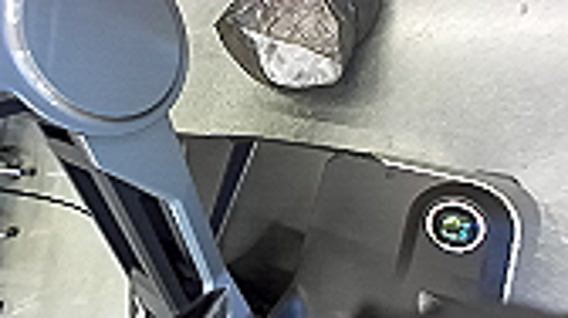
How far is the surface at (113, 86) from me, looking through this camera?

21.6 cm

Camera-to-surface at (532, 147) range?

51.8 cm

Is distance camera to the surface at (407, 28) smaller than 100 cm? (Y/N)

Y

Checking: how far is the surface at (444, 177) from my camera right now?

34.9 cm

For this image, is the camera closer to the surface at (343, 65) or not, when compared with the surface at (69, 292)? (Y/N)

Y

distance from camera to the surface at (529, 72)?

53.4 cm

